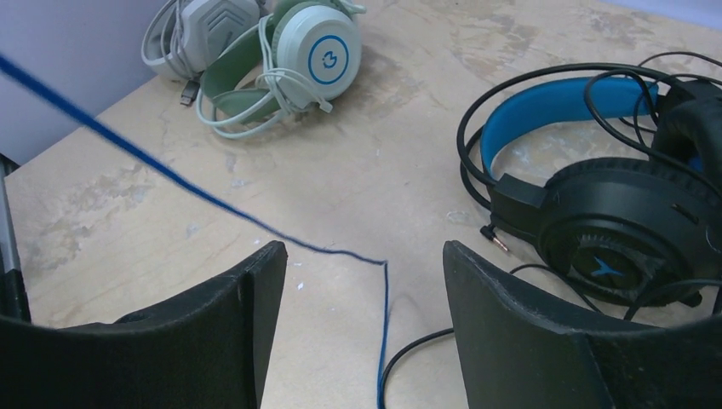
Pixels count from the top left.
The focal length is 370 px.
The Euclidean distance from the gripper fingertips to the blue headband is 26.8 centimeters.
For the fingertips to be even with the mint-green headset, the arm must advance 28.2 centimeters.
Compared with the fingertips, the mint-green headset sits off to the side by 5.9 centimeters to the left.
